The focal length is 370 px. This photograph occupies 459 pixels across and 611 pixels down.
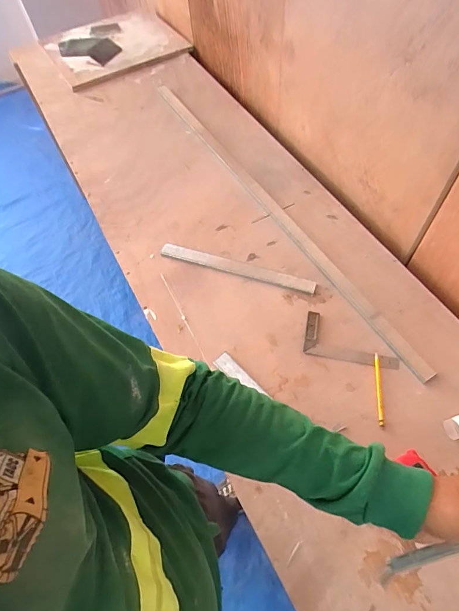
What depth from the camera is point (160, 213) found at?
3.216 feet

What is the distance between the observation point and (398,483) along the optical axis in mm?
322

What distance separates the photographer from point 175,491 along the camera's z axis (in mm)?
445

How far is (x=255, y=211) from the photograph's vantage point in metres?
0.973

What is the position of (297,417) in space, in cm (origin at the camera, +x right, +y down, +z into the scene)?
(6.9, 11.3, 37.3)

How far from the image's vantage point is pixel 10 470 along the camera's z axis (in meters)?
0.218

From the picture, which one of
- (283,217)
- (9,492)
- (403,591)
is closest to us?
(9,492)

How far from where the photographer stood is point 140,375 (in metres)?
0.331

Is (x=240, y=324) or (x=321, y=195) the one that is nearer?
(x=240, y=324)

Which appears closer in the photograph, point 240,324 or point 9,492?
point 9,492

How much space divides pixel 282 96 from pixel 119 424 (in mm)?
1002

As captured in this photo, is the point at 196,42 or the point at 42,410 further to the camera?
the point at 196,42

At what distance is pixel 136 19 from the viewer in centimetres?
143.9

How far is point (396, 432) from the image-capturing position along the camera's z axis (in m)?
0.689

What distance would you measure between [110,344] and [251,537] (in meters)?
1.148

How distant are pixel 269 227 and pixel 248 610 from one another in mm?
1087

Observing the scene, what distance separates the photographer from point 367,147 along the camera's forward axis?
0.840 meters

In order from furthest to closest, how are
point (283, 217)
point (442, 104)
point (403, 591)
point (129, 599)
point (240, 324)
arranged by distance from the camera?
point (283, 217)
point (240, 324)
point (442, 104)
point (403, 591)
point (129, 599)

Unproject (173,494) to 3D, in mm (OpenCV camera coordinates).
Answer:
(-64, 222, 439)

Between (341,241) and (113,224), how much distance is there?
0.588 meters

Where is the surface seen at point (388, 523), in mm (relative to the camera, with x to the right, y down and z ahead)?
(147, 202, 339)

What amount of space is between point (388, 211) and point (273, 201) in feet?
0.945

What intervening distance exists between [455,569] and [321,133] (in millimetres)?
948
